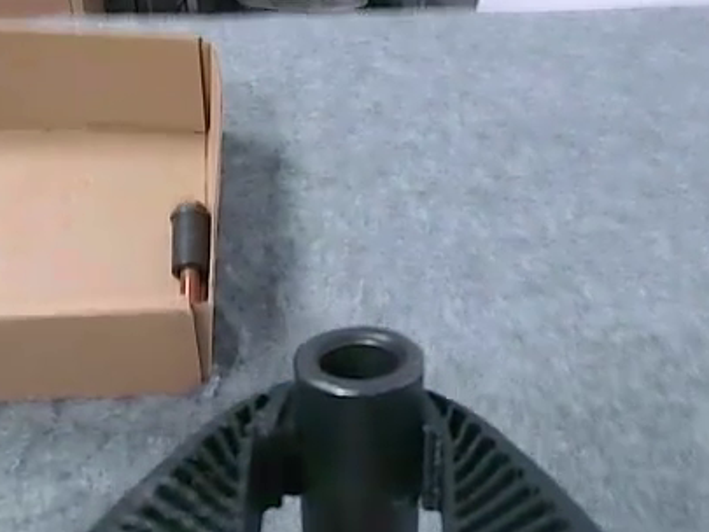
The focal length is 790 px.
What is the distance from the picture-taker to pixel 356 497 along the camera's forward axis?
4.86 inches

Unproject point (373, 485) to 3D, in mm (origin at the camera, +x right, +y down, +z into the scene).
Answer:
(3, 34, 122)

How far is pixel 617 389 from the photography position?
386mm

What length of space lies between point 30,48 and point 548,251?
0.991ft

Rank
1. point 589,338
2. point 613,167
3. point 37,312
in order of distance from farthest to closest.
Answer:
1. point 613,167
2. point 589,338
3. point 37,312

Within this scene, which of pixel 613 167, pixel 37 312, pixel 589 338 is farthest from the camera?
pixel 613 167

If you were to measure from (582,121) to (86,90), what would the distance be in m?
0.301

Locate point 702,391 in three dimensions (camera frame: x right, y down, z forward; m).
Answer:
(0.174, 0.063, 0.387)

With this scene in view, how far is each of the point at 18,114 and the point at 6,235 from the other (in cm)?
8.3

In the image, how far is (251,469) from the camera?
4.29 inches

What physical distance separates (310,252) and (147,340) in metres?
0.116

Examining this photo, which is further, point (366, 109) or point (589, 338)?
point (366, 109)

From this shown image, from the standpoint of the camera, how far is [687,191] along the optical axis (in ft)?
1.547

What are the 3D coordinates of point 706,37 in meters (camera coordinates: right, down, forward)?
(0.254, -0.165, 0.563)

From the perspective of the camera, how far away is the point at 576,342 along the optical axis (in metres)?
0.403

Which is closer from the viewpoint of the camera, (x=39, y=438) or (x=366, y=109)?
(x=39, y=438)

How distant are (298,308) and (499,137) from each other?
181 mm

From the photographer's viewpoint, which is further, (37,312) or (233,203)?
(233,203)

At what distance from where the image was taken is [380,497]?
0.407ft

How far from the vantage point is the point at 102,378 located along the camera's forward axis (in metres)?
0.360

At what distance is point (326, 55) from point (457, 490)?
1.535 feet

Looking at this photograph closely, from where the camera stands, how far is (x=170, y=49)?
0.443 metres

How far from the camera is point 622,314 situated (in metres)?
0.415
